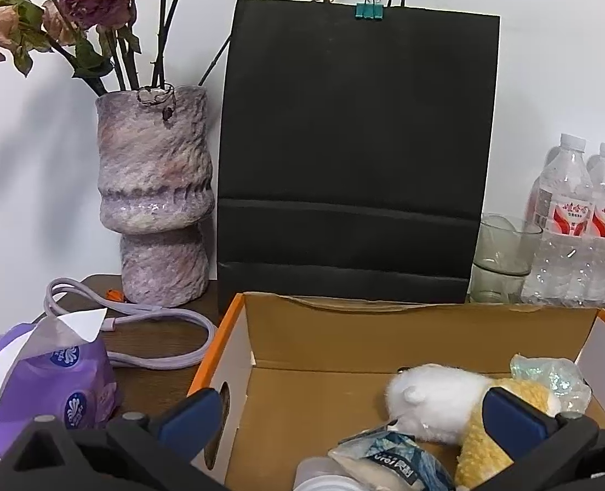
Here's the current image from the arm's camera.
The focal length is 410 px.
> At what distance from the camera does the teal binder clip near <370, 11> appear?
Roughly 0.340m.
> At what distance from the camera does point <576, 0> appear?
Roughly 0.368m.
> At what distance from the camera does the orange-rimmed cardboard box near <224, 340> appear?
Roughly 0.263m.
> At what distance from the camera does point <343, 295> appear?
Roughly 0.402m.
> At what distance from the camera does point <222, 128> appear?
Roughly 0.368m.
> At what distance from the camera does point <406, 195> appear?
Roughly 0.370m.
